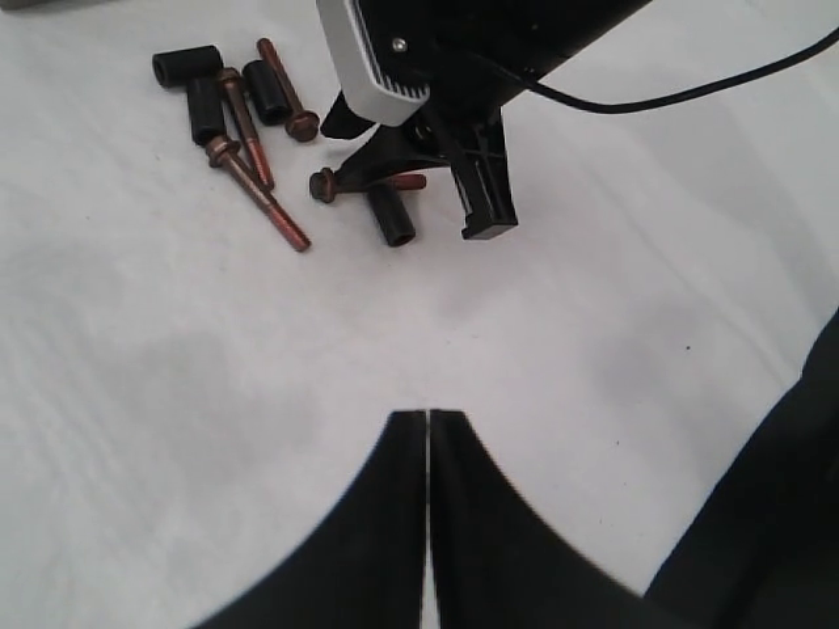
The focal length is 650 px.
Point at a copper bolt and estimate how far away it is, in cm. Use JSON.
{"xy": [223, 151], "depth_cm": 34.1}
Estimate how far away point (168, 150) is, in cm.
34.3
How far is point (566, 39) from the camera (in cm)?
22.9
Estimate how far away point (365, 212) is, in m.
0.379
